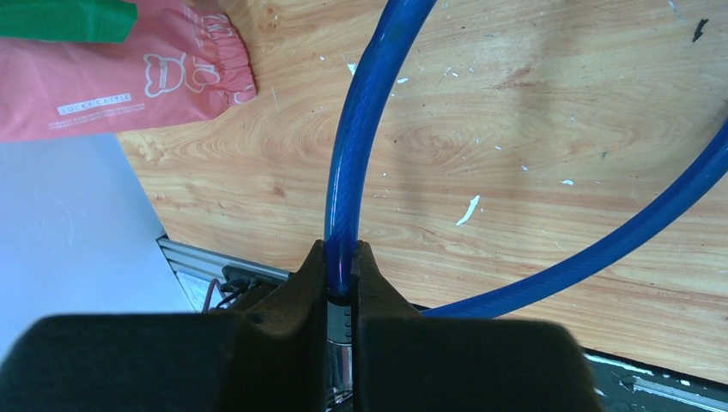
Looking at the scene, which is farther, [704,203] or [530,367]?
[704,203]

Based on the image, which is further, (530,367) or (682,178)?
(682,178)

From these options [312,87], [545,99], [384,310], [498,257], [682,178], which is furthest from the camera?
[312,87]

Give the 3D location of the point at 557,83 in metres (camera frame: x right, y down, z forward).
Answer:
(0.109, -0.067, 0.204)

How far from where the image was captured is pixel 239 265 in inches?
21.24

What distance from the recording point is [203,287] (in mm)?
663

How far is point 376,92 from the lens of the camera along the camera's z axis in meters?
0.105

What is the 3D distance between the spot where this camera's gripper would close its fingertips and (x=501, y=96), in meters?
0.145

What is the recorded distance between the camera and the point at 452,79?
23.5 cm

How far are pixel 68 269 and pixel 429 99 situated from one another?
63.0 cm

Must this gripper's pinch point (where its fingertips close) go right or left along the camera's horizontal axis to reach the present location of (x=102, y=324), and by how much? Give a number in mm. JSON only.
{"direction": "left", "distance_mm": 17}

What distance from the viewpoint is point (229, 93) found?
12.66 inches

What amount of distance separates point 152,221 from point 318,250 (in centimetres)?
65.2

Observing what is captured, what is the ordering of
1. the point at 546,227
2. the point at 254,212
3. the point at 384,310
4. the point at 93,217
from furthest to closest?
the point at 93,217 → the point at 254,212 → the point at 546,227 → the point at 384,310

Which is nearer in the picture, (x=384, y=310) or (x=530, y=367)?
(x=530, y=367)

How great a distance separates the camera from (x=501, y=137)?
0.236m

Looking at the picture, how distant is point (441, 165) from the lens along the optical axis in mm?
270

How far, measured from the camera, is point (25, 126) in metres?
0.227

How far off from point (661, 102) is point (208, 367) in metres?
0.232

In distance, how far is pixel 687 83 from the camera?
0.174 meters

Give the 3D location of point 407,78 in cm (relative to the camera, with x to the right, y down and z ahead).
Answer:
(3.2, -8.6, 25.3)

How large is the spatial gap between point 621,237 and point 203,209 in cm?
49.1

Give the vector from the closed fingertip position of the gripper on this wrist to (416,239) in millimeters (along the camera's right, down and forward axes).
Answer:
(54, 11, 170)

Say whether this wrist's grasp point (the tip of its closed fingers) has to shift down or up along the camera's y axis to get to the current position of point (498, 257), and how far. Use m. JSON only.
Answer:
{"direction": "down", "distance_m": 0.021}

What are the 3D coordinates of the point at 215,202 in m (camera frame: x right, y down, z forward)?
(-0.192, -0.002, 0.489)

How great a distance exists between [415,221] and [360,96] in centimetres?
21.4

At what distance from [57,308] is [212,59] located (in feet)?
1.730
